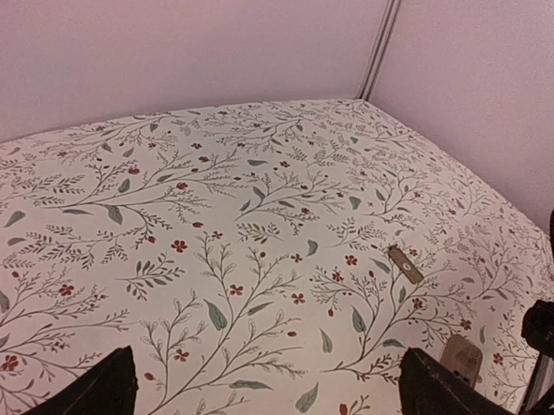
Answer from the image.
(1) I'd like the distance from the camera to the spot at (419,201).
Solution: about 517 mm
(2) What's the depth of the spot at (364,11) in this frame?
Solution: about 725 mm
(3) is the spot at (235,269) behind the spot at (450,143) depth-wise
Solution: no
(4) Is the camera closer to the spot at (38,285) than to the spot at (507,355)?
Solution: yes
